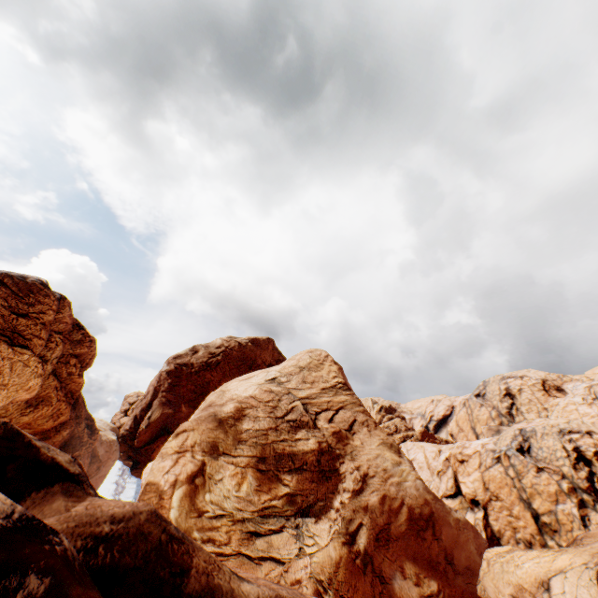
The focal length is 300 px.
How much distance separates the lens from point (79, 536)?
408cm

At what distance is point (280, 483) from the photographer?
23.8 meters

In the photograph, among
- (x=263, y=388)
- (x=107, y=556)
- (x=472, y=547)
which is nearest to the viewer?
(x=107, y=556)

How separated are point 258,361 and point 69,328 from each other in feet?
108

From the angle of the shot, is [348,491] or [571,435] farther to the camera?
[571,435]

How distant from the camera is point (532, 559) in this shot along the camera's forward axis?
1313cm

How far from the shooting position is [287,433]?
86.6 ft

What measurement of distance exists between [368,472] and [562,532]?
992 inches

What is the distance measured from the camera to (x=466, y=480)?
135 feet

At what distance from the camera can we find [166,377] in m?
47.1

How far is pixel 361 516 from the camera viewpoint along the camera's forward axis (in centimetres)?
2216

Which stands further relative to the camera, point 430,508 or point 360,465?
point 360,465

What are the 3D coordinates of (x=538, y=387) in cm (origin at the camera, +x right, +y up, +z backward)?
(5947, -2191, -7419)

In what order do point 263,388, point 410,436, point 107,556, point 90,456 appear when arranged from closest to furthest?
1. point 107,556
2. point 263,388
3. point 90,456
4. point 410,436

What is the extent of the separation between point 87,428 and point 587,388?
95.9 m

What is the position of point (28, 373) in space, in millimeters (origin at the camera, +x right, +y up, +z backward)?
(-19493, -5353, -21547)

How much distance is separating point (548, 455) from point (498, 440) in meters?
6.55

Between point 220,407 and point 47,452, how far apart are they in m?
25.9

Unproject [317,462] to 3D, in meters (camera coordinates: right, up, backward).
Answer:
(1.51, -13.55, -24.70)

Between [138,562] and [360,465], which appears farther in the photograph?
[360,465]

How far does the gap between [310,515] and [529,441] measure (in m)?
32.6

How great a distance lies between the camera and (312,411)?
29.5m

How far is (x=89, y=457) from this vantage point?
3303 centimetres
